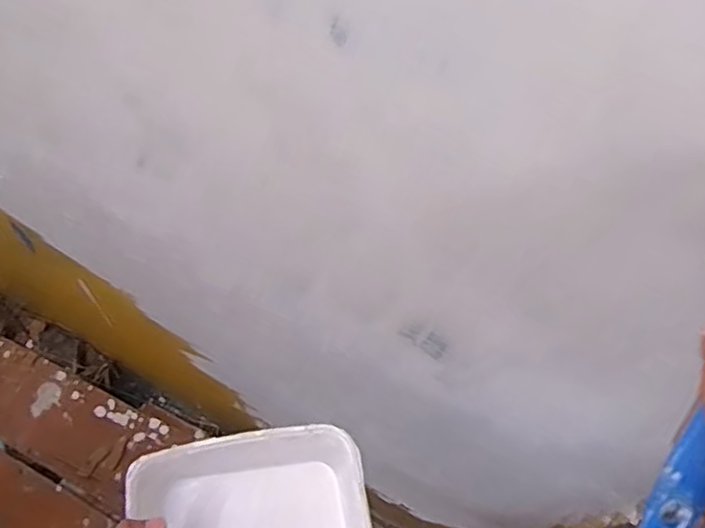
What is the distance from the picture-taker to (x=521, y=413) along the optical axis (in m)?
0.657

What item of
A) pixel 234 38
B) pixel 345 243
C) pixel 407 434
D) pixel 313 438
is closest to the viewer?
pixel 234 38

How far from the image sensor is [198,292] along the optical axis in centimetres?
82.0

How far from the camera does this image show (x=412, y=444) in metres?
0.877

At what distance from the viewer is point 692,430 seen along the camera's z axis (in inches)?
11.49

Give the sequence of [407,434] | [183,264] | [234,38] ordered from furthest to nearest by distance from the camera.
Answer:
[407,434] → [183,264] → [234,38]

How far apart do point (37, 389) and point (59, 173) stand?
0.829 metres

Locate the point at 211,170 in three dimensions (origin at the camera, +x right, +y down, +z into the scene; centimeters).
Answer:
(-12.8, -8.5, 58.3)

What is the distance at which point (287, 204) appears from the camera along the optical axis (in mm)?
554

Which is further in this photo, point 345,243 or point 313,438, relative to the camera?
point 345,243

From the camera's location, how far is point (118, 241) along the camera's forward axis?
81.9 centimetres

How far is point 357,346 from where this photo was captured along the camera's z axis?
2.357ft

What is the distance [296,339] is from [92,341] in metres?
0.840

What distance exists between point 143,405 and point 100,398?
0.345ft

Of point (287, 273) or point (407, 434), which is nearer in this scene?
point (287, 273)

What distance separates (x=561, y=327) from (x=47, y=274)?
1.221 metres

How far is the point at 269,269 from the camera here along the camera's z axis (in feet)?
2.200

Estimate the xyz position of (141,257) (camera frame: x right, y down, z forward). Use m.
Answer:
(-0.276, -0.008, 0.833)

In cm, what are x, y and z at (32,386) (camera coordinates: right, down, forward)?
(-70.3, 26.9, 138.3)

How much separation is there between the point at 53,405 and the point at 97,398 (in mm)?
93

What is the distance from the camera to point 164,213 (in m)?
0.686

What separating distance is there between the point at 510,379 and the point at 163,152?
382mm

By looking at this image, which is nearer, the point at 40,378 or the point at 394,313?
the point at 394,313
